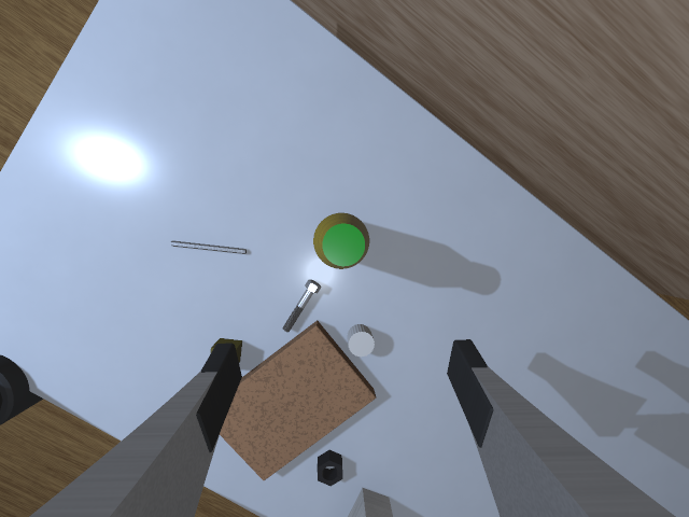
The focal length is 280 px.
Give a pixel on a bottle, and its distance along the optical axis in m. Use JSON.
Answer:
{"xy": [341, 240], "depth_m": 0.192}

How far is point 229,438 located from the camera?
13.10 inches

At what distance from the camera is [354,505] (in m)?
0.371

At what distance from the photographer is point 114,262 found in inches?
12.59

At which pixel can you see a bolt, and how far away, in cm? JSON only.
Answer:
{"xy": [301, 304], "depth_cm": 32.4}

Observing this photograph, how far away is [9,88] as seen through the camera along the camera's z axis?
3.171 feet

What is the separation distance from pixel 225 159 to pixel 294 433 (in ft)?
1.095

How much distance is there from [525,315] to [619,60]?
0.286m

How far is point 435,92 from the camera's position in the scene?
19.63 inches

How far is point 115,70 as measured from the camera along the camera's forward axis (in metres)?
0.295

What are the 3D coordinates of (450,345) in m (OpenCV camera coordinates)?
(0.136, 0.111, 0.353)

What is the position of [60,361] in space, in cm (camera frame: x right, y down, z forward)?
(-34.2, 12.4, 33.2)

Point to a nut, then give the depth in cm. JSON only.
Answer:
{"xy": [329, 473], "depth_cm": 36.0}

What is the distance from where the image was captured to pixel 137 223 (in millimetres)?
316

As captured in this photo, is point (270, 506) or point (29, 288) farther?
point (270, 506)

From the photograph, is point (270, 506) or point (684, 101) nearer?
point (684, 101)

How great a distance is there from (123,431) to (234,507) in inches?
49.49

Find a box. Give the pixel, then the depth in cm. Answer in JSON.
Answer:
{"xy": [294, 401], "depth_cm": 33.0}

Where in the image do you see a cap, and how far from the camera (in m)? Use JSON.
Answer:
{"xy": [360, 340], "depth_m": 0.321}

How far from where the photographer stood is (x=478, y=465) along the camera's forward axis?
0.377 meters

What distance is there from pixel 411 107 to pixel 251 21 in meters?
0.195

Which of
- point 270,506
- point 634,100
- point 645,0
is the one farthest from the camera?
point 270,506
